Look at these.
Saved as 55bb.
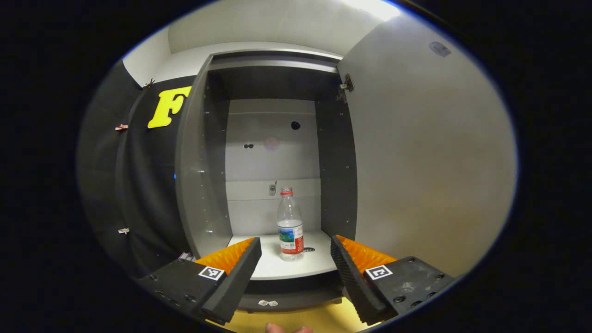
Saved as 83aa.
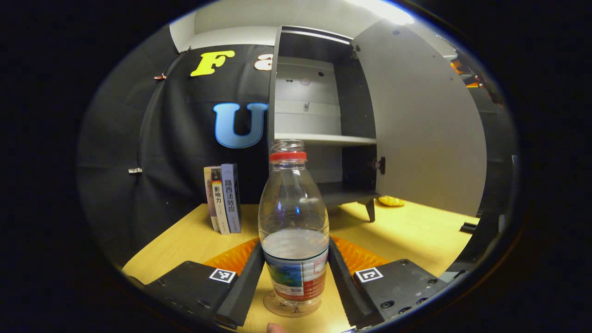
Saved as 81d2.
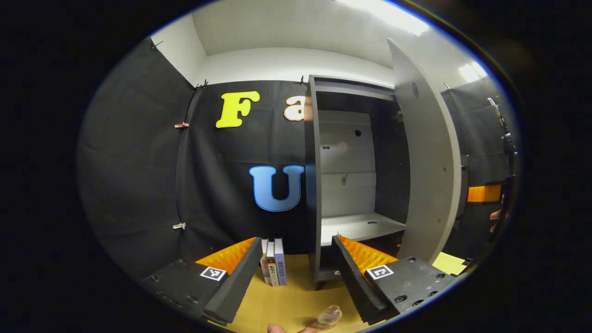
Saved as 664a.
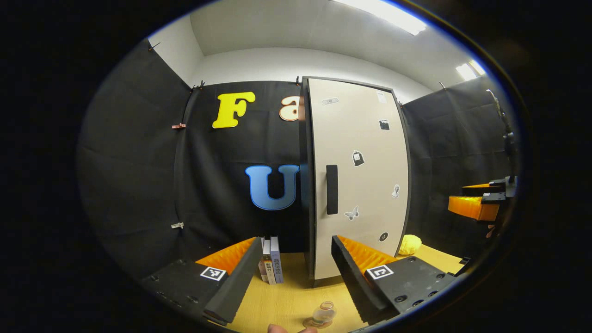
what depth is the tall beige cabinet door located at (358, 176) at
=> 17.0 in
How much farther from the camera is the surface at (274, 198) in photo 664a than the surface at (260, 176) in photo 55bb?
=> 13.6 in
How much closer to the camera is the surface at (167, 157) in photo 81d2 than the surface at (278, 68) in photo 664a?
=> 13.8 in
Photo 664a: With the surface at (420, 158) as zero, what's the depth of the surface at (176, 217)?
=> -13.6 in
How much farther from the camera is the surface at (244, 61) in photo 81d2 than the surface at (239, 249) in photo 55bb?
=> 32.2 in
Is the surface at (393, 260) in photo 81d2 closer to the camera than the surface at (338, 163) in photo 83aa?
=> yes
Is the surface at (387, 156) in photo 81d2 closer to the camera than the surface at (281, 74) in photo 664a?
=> yes
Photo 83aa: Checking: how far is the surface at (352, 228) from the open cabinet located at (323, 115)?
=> 23.8 in
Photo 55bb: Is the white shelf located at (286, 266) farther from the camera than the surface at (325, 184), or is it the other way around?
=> the surface at (325, 184)
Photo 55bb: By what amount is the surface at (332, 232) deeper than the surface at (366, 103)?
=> 7.4 in
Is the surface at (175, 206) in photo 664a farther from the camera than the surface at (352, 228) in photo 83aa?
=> yes
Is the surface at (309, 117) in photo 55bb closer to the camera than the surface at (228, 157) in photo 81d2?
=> yes
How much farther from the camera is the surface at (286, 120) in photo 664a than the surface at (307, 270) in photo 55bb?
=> 26.5 in
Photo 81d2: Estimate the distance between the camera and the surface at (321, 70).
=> 40.0 in
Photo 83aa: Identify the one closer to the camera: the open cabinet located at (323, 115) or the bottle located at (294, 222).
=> the bottle
